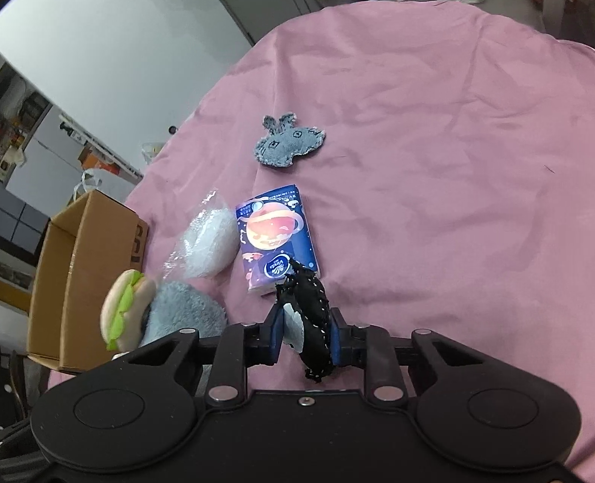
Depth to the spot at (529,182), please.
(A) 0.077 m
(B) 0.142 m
B
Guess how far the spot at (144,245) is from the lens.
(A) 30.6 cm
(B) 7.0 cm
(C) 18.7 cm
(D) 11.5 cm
A
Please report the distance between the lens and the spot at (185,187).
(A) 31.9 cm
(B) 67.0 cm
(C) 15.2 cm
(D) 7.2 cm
A
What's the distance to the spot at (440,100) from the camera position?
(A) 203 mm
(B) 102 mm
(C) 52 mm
A
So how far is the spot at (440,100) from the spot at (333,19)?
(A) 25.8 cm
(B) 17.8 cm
A
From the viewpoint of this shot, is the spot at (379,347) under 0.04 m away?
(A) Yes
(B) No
B
